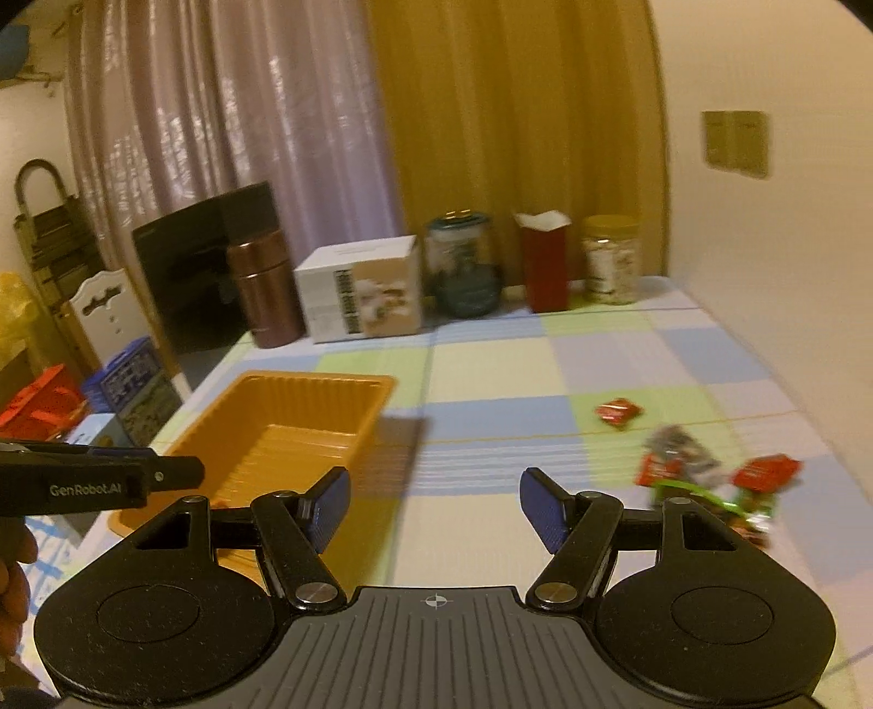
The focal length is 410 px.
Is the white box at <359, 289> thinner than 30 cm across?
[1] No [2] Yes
[2] Yes
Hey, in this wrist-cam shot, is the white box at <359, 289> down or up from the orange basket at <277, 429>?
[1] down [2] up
[2] up
